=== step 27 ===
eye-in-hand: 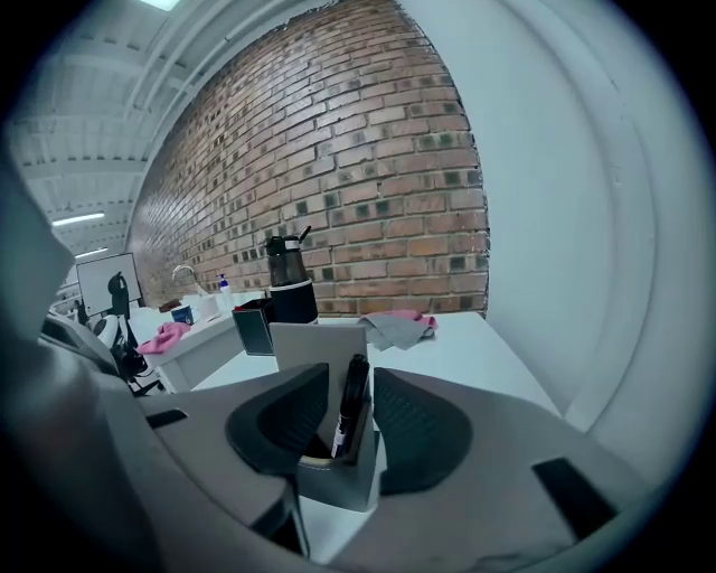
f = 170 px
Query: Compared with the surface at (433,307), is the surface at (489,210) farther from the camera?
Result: No.
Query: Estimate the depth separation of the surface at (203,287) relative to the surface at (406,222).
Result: Roughly 0.422 m farther from the camera.
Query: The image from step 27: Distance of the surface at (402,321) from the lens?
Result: Roughly 0.360 m.
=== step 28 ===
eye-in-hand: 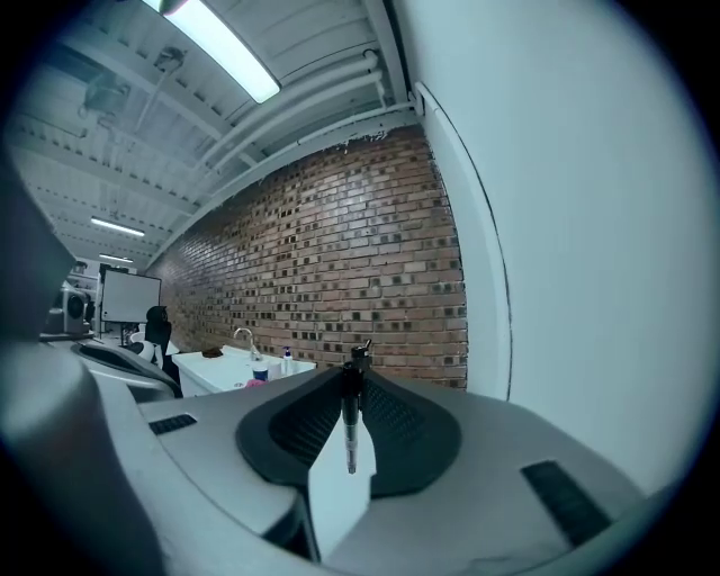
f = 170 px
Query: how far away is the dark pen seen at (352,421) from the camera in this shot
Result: Roughly 0.119 m.
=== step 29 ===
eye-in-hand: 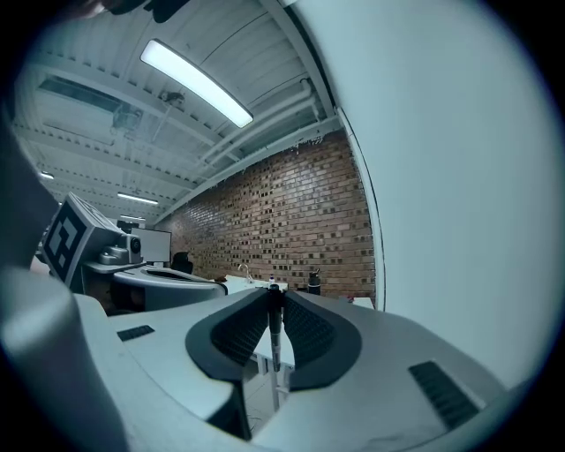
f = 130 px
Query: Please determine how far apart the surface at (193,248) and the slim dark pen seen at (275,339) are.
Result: Somewhere around 3.035 m.
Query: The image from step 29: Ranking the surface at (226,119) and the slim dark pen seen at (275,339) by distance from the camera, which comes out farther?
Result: The surface at (226,119), by depth.
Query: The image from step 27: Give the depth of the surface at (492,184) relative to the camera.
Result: That's 0.320 m.
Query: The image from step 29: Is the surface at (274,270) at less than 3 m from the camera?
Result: Yes.
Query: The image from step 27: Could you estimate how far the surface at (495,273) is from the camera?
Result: I'd say 0.388 m.
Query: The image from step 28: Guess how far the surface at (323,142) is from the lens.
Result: 1.168 m from the camera.
